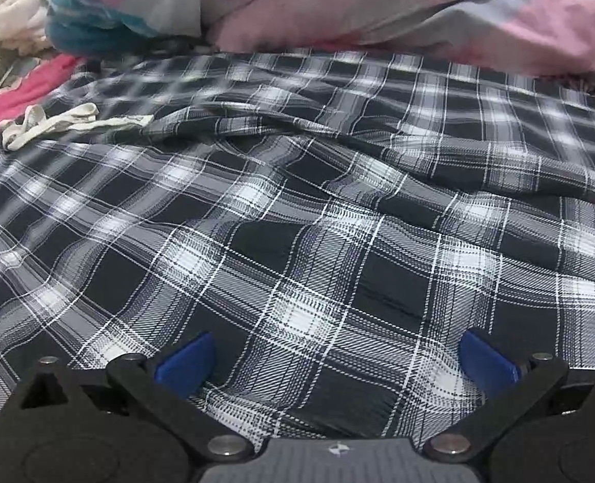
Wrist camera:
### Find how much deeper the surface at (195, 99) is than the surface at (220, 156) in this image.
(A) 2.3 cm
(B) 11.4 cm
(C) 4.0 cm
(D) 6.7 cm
(D) 6.7 cm

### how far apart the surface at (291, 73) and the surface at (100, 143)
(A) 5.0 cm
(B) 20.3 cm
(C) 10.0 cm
(B) 20.3 cm

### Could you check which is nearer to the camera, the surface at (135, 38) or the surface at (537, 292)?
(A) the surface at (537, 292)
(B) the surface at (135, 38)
(A) the surface at (537, 292)

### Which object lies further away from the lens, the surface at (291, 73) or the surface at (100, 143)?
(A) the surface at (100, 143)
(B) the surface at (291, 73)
(B) the surface at (291, 73)

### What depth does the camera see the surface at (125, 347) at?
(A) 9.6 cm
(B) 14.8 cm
(B) 14.8 cm

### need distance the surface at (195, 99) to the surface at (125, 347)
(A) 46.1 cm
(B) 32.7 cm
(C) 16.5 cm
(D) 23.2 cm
(D) 23.2 cm

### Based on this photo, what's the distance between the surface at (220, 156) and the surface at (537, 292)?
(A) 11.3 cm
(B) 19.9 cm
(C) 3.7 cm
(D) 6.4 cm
(B) 19.9 cm

